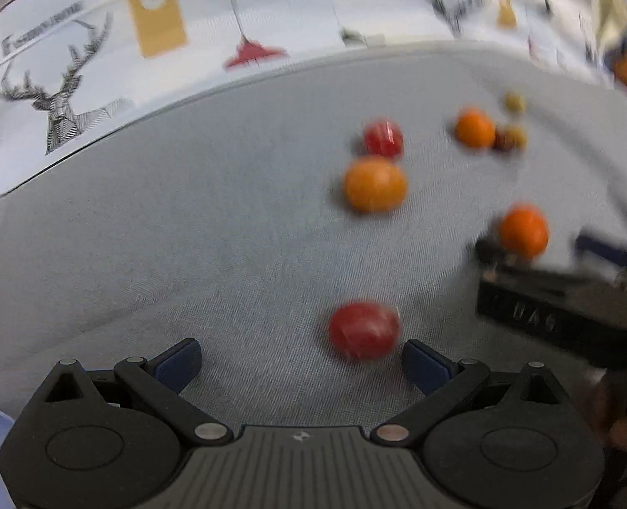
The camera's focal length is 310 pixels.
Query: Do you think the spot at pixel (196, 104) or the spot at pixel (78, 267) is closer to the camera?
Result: The spot at pixel (78, 267).
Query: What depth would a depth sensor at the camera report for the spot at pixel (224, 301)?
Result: 0.16 metres.
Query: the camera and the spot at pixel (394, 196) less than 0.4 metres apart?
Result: Yes.
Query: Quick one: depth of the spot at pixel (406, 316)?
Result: 0.16 metres.
